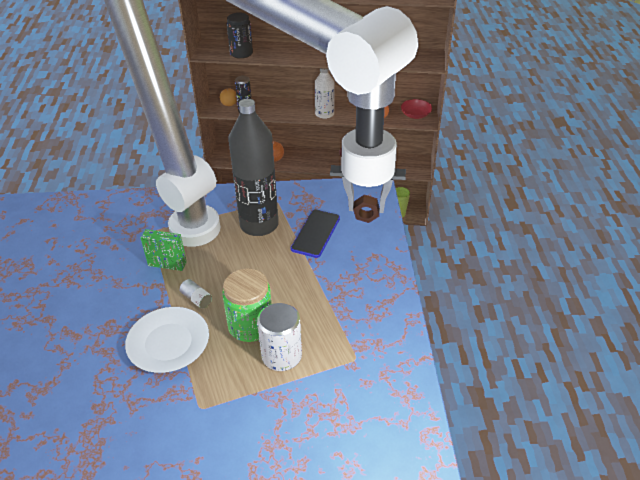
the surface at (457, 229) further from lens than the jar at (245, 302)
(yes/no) Yes
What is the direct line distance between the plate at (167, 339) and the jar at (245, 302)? Straight-line distance, the plate at (167, 339) to the jar at (245, 302): 0.6 feet.
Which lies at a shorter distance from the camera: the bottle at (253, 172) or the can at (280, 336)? Of the can at (280, 336) and the bottle at (253, 172), the one nearer the lens is the can.
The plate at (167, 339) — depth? The plate at (167, 339) appears at a camera distance of 4.1 feet.
